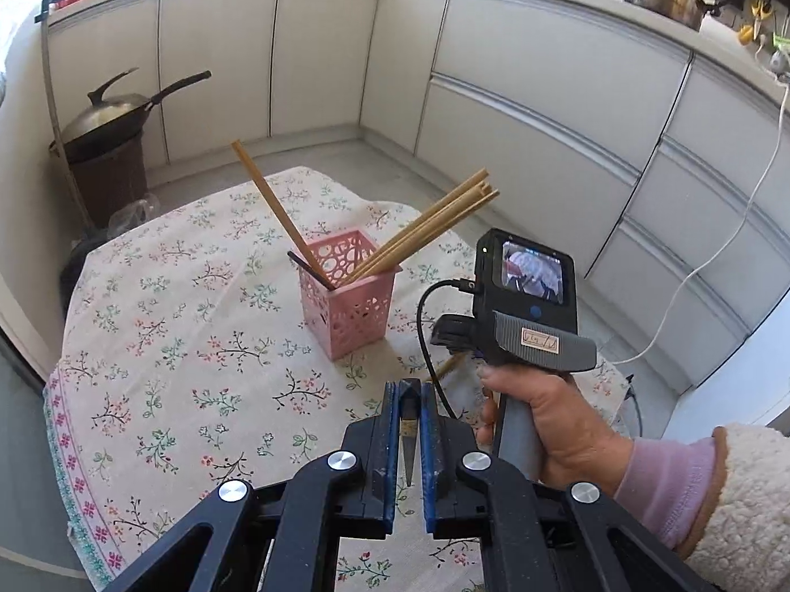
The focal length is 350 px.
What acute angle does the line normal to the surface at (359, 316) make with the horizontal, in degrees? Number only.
0
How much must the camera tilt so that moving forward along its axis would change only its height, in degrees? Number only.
45
